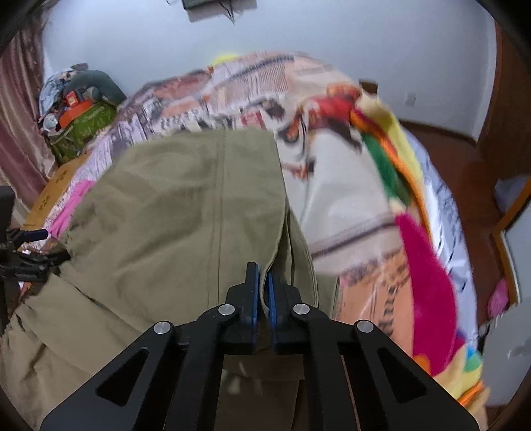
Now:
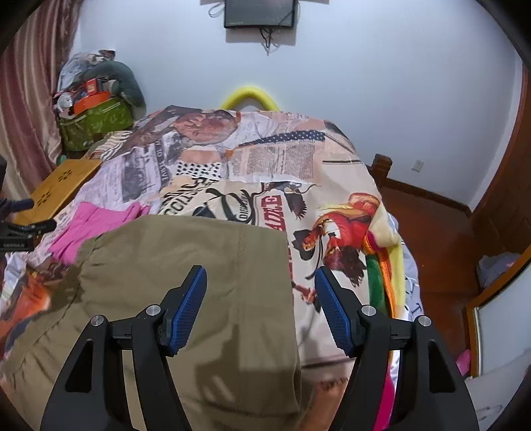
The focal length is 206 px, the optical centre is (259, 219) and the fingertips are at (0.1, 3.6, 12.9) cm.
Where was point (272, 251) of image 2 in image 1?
[253, 139]
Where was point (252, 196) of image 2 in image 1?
[231, 119]
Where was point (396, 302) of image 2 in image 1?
[412, 174]
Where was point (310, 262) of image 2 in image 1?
[297, 146]
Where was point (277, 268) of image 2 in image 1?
[259, 150]
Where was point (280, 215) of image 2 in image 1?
[261, 123]
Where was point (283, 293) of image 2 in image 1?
[270, 172]
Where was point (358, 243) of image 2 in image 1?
[345, 117]
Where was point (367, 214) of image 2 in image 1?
[347, 95]
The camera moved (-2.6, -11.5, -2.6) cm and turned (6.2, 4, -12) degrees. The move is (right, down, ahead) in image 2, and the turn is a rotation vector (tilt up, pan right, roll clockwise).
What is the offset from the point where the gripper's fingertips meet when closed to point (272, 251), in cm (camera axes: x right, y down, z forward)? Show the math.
Same point in image 1: (253, 139)
Lens distortion: small
With the camera's turn undone = (253, 139) rotated by (-6.2, -4, 12) degrees = (253, 162)
Shift in y = 162 - 251 = -89 px
Pixels from centre = 162 - 219 = -57 px
Depth = (focal length · move down - pixels from centre · move ahead) / shift = (206 · (-11.5) - (-57) · (-2.6)) / (-89) = (-2369 - 148.2) / (-89) = -2517.2 / (-89) = 28.3 cm
Right of the camera = (x - centre x) · depth / focal length = (272 - 259) · 28.3 / 206 = 1.8 cm
Down from the camera = (y - centre y) · depth / focal length = (251 - 219) · 28.3 / 206 = 4.4 cm
Offset = (right, down, depth) - fingertips = (1.8, 4.4, 28.3) - (0.1, 3.6, 12.9) = (1.7, 0.8, 15.4) cm
Would the fingertips close on that exact spot? no
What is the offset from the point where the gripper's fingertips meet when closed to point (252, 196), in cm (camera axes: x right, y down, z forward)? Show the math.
Same point in image 1: (231, 119)
Lens distortion: too large to triangulate
Depth ≈ 38.5 cm
Right of the camera = (x - centre x) · depth / focal length = (252 - 259) · 38.5 / 206 = -1.3 cm
Down from the camera = (y - centre y) · depth / focal length = (196 - 219) · 38.5 / 206 = -4.3 cm
Offset = (right, down, depth) - fingertips = (-1.3, -4.3, 38.5) - (0.1, 3.6, 12.9) = (-1.4, -7.9, 25.6) cm
Would the fingertips close on that exact spot? no
